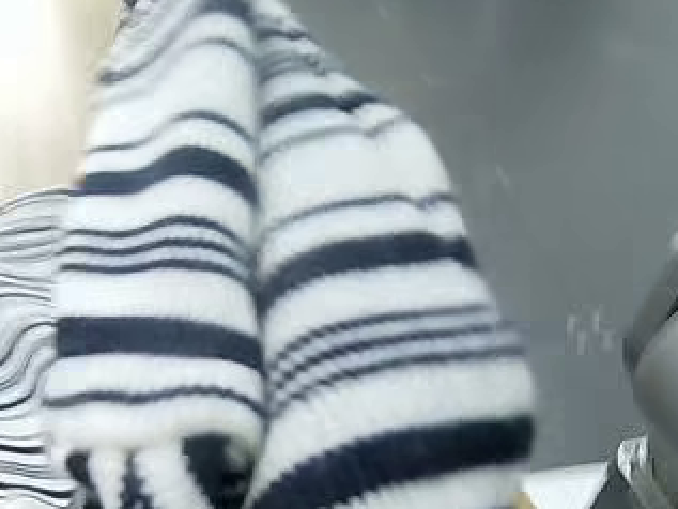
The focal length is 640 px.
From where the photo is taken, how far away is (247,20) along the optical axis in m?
0.088

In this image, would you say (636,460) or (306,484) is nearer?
(306,484)

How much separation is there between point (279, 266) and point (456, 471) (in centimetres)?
2.7

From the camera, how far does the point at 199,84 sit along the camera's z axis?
0.079 m

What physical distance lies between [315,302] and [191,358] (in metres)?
0.013

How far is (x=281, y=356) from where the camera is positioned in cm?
6.2

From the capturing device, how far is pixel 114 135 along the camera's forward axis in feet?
0.263

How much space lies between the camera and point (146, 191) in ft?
0.236

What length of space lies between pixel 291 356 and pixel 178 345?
11 millimetres

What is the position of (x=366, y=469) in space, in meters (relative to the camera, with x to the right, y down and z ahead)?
(0.003, 0.018, 0.055)

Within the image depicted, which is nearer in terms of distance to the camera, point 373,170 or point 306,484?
point 306,484

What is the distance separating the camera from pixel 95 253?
69mm

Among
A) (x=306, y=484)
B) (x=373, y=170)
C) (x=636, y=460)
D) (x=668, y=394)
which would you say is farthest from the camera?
(x=636, y=460)

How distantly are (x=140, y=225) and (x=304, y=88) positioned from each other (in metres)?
0.028

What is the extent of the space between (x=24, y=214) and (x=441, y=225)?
0.742 feet

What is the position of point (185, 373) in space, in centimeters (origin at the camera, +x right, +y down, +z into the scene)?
(-1.4, 1.1, 5.9)

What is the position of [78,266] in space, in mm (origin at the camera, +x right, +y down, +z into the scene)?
(-28, 1, 68)

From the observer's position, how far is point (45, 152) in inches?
11.62

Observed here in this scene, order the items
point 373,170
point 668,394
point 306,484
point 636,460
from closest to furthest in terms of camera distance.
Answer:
point 306,484
point 373,170
point 668,394
point 636,460

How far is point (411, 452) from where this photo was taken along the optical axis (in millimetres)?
56

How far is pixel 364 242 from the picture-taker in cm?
6.8

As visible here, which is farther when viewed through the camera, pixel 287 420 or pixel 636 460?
pixel 636 460
